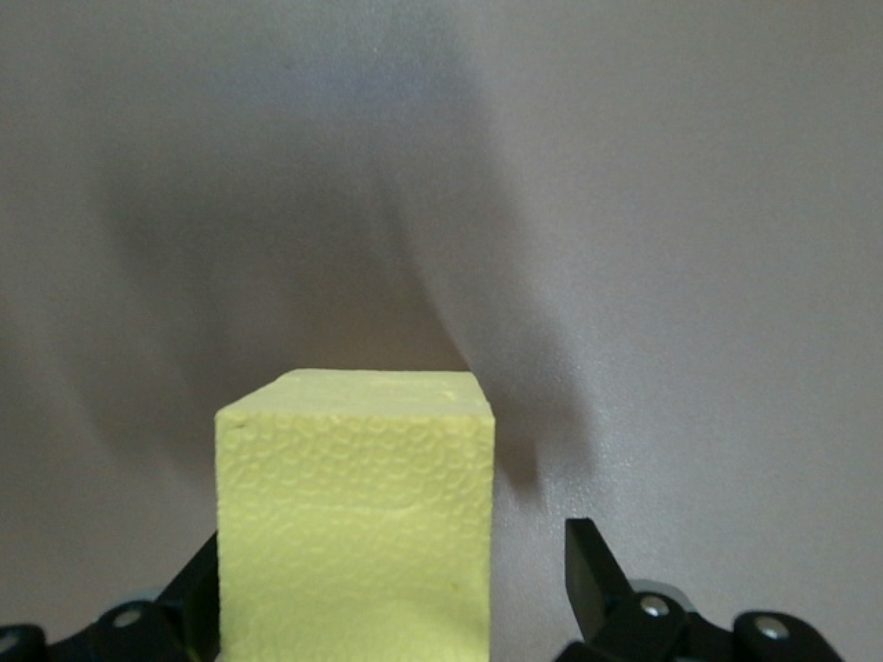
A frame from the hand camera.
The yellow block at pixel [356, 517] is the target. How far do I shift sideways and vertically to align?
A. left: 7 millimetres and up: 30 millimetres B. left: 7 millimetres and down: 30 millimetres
A.
